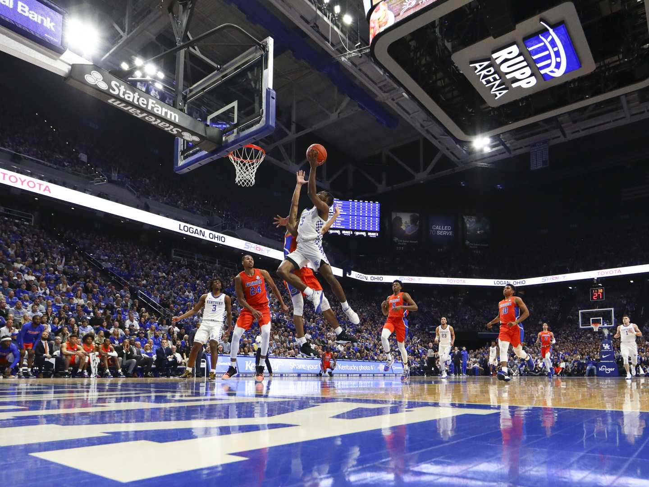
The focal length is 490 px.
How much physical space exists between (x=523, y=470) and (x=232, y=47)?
20247mm

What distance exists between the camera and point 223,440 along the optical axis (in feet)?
6.67

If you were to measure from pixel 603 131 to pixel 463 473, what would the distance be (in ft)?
106

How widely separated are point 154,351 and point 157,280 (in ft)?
20.9

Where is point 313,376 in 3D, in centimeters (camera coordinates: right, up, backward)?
(-40, -482, -1797)

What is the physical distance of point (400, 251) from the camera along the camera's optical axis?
3784cm

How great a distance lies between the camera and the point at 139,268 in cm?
2034

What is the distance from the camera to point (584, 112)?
21828 millimetres

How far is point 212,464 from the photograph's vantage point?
1532 millimetres

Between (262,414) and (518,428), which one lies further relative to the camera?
(262,414)

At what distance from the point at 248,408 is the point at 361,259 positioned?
3287 centimetres

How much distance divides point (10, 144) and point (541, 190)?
33.8 m

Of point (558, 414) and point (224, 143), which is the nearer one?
point (558, 414)

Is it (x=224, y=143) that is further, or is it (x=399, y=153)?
(x=399, y=153)

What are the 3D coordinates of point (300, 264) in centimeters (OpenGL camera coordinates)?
(-31, -27, -642)

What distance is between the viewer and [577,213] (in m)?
36.8

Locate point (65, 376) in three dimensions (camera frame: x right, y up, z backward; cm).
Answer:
(-621, -318, -1186)

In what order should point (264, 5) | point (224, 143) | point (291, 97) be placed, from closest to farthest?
point (224, 143) < point (264, 5) < point (291, 97)

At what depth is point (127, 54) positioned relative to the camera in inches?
728

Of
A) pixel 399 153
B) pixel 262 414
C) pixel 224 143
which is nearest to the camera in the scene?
pixel 262 414

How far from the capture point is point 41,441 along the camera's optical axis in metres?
1.97

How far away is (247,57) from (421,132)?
14.8m

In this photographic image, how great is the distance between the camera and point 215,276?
2398cm
